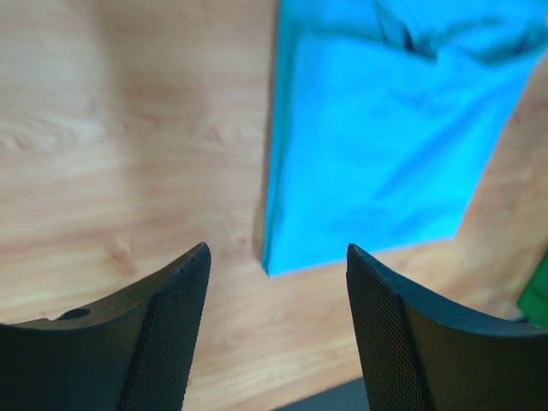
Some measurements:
Q: How much greater is the camera distance to the turquoise t-shirt located at (x=377, y=145) than to point (x=423, y=390)? Use cm. Use a full sentence.
A: The depth of the turquoise t-shirt located at (x=377, y=145) exceeds that of point (x=423, y=390) by 18.7 cm.
Q: What is the distance between the camera and point (x=305, y=326)? Use cm. Use a full sentence.
A: Point (x=305, y=326) lies at roughly 36.4 cm from the camera.
Q: Range to point (x=145, y=179)? Use cm. Use a full sentence.
A: Along the camera's viewing axis, point (x=145, y=179) is 21.8 cm out.
Q: Find the distance between point (x=453, y=269) and the camera. Use cm. Use a full sentence.
A: By my estimate, point (x=453, y=269) is 42.1 cm from the camera.
Q: At what distance from the camera does point (x=268, y=263) appear? Use cm. Use a full sentence.
A: The camera is separated from point (x=268, y=263) by 27.1 cm.
Q: How far back from the lens is point (x=269, y=360)? Use cm. Use a full sentence.
A: The distance between the lens and point (x=269, y=360) is 37.2 cm.
Q: From the camera, how far is point (x=390, y=187)? Use cm. Use a full sentence.
A: The depth at point (x=390, y=187) is 28.3 cm.
Q: Measure the turquoise t-shirt located at (x=377, y=145) to point (x=145, y=179), straight line. Use cm. Use a full sentence.
A: Point (x=145, y=179) lies at a distance from the turquoise t-shirt located at (x=377, y=145) of about 17.0 cm.
